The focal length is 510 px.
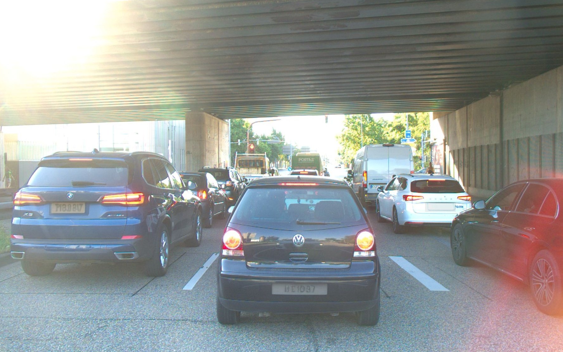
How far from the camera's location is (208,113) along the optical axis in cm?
3406

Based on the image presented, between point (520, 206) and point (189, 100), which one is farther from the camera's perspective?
point (189, 100)

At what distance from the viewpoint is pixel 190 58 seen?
17.3 m

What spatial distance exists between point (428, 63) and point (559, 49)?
163 inches

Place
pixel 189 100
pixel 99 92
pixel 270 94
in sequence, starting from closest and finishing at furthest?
pixel 99 92
pixel 270 94
pixel 189 100

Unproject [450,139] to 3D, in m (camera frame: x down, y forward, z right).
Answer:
(-2.16, 30.99, 10.33)

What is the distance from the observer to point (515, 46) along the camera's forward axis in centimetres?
1619

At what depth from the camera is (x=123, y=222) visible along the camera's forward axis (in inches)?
259

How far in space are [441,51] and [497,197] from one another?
10.1 meters

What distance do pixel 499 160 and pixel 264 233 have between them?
65.9ft

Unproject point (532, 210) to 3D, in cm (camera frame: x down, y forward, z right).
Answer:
(41, 637, 316)

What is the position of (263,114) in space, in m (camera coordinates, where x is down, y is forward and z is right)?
(-4.09, 35.71, -1.24)

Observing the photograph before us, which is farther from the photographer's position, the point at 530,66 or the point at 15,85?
the point at 15,85

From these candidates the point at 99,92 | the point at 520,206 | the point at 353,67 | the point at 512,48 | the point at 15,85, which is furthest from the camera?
the point at 99,92

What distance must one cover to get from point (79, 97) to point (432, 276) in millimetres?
22265

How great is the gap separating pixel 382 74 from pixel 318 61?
380 centimetres

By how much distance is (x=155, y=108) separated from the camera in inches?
1258

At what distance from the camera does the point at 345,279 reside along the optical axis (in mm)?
4585

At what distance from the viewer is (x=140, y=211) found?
6.71 m

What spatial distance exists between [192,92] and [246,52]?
353 inches

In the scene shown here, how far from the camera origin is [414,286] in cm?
686

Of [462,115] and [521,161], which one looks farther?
[462,115]

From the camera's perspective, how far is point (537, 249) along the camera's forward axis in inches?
237
